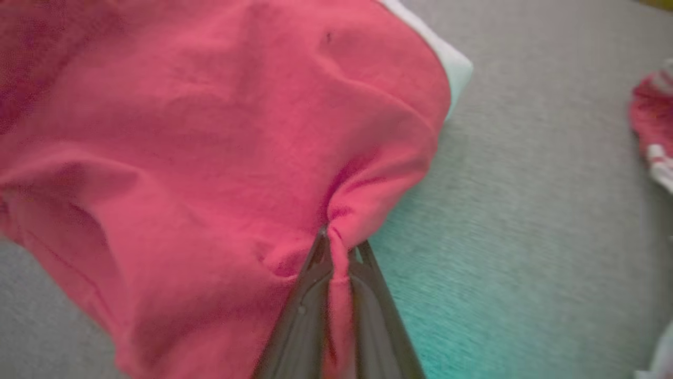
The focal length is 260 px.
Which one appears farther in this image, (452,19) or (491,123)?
(452,19)

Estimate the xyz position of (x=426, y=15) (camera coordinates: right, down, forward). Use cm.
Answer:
(6.6, -14.3, 18.6)

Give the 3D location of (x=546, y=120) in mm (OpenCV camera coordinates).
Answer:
(121, -52, 146)

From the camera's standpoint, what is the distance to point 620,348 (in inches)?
4.07

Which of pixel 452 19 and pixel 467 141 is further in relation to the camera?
pixel 452 19

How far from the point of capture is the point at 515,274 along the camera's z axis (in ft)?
0.378

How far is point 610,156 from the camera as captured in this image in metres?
0.138

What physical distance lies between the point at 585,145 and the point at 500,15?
125 mm

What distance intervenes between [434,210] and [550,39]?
0.569 ft

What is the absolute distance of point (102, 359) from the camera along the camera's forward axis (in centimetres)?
11.3

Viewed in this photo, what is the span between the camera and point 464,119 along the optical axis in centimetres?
14.5

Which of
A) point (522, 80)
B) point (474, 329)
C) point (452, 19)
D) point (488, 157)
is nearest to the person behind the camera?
point (474, 329)

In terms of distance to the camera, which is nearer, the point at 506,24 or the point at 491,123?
the point at 491,123

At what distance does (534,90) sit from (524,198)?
0.079m

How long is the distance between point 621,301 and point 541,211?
5.1cm

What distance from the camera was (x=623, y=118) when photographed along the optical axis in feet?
0.489

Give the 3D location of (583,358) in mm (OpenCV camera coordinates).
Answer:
(104, 62, 103)

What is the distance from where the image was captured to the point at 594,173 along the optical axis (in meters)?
0.133

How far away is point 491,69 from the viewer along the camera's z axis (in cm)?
16.2

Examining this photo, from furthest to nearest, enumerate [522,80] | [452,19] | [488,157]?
1. [452,19]
2. [522,80]
3. [488,157]

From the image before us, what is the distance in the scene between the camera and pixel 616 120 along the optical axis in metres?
0.148

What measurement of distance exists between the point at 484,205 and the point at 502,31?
0.146 m
